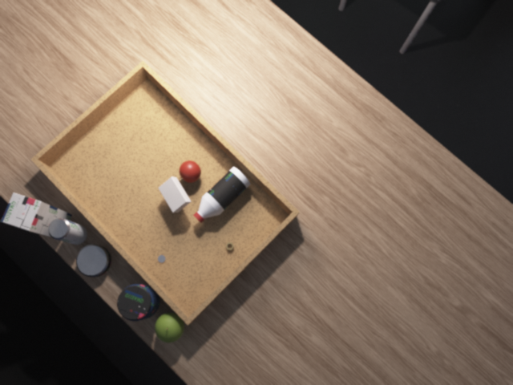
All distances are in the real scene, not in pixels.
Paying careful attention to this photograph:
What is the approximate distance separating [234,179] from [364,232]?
384 mm

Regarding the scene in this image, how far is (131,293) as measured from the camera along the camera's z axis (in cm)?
115.7

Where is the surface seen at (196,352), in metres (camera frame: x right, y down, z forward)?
(-0.155, 0.415, 1.235)

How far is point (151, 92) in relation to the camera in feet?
4.51

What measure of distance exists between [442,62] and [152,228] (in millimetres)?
1783

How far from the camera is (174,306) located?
1.18 metres

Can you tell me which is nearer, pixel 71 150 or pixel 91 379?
pixel 71 150

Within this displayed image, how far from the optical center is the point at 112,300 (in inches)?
49.55

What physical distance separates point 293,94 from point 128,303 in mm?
730

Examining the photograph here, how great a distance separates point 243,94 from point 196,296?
1.917 feet

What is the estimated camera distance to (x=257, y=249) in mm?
1216

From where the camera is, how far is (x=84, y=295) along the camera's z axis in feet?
6.98

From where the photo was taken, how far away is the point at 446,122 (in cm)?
231.3

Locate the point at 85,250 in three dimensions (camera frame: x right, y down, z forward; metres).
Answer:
(-0.449, 0.152, 1.249)

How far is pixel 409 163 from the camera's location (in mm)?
1344

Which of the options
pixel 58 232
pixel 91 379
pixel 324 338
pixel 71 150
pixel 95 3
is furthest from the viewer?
pixel 91 379

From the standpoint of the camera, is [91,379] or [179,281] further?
[91,379]
